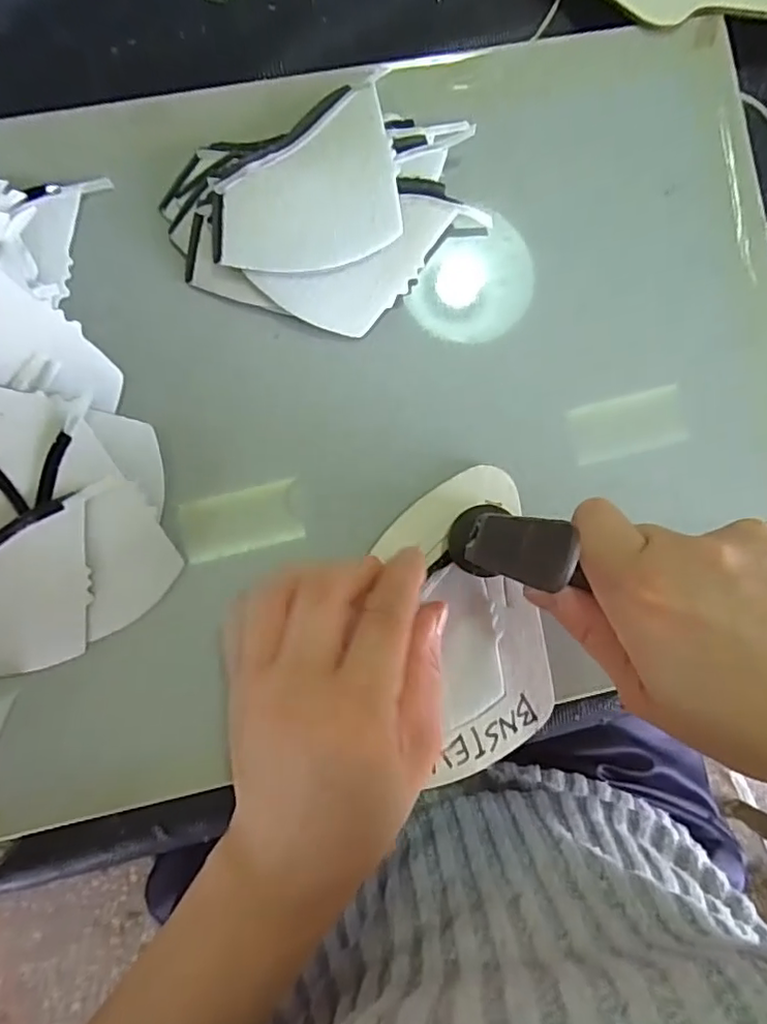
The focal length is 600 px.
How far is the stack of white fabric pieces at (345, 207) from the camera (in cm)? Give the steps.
Endpoints: (180, 254), (476, 125)
Physical size ~ 13.3 cm
Size in the image = sqrt((476 - 180)**2 + (254 - 125)**2) = 323 px
Depth = focal length * physical size / size in the image = 600 * 13.3 / 323 = 24.7 cm
